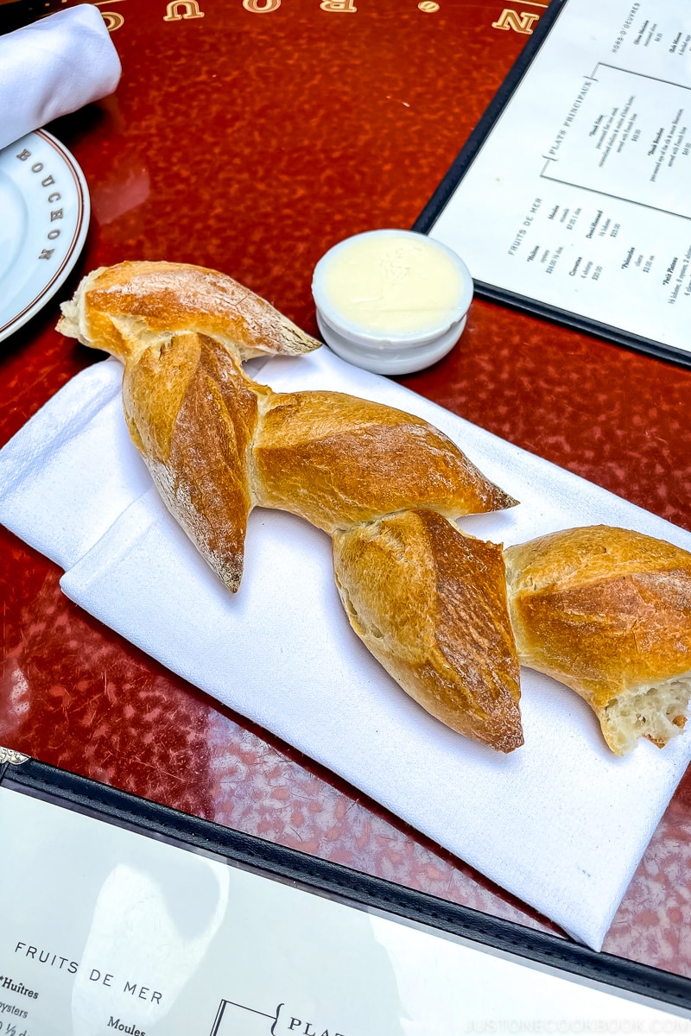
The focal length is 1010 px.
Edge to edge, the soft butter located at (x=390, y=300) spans 2.6 inches.
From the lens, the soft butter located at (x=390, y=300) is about 16.4 inches away.
